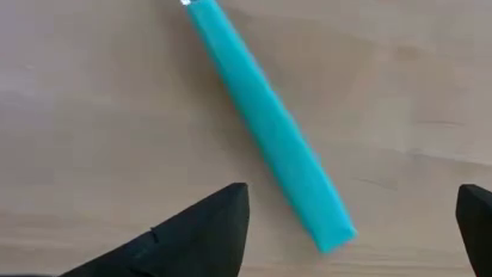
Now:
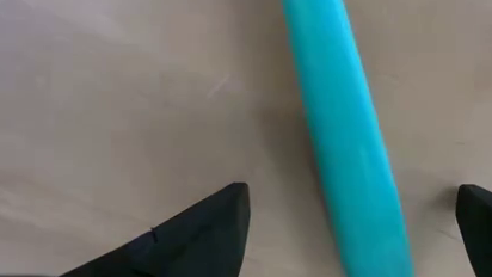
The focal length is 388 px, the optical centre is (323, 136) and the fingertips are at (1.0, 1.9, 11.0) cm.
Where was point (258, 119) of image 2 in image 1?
[211, 136]
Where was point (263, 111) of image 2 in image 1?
[213, 130]
